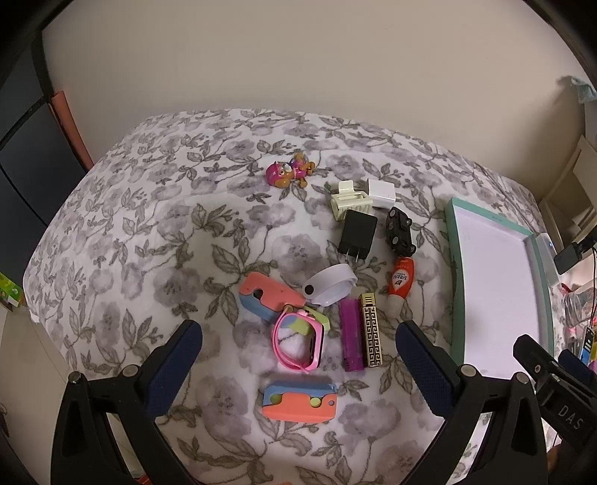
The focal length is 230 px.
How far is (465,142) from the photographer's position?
39.8 cm

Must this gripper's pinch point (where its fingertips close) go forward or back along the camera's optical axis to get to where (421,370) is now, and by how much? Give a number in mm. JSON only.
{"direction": "back", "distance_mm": 51}

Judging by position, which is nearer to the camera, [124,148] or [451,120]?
[451,120]

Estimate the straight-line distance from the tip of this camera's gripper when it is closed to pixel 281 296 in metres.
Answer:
0.11

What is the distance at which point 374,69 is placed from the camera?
35.5cm

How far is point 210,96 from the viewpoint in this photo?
0.51 meters

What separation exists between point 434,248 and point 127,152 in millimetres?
734

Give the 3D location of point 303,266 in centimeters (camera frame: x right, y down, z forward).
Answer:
(0.7, 1.2, 27.5)

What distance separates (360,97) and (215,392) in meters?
0.60

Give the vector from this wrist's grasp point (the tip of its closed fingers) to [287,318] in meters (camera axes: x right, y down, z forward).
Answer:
(-0.010, 0.026, 0.092)

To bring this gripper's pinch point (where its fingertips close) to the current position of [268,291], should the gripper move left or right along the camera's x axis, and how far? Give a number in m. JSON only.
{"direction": "left", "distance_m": 0.030}

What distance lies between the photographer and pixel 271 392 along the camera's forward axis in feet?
0.62

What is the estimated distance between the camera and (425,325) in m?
0.23

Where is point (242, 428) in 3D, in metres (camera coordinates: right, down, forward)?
(-0.056, 0.175, 0.181)

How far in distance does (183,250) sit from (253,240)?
10.1 cm

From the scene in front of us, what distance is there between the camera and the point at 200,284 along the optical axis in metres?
0.26

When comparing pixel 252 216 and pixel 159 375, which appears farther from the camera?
pixel 252 216

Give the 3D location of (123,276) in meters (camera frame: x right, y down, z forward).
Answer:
(-0.258, 0.030, 0.268)

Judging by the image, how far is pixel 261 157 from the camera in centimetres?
38.7

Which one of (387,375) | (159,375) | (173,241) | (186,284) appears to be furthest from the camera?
(173,241)

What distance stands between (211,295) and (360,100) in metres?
0.51

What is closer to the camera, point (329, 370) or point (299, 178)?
point (329, 370)

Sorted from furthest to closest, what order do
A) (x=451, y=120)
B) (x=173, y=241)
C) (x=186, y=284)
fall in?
(x=451, y=120) → (x=173, y=241) → (x=186, y=284)

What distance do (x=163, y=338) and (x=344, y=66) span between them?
59.8 centimetres

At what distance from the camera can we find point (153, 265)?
0.910ft

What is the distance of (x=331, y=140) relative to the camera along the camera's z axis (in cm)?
41.3

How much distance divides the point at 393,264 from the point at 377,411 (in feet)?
0.58
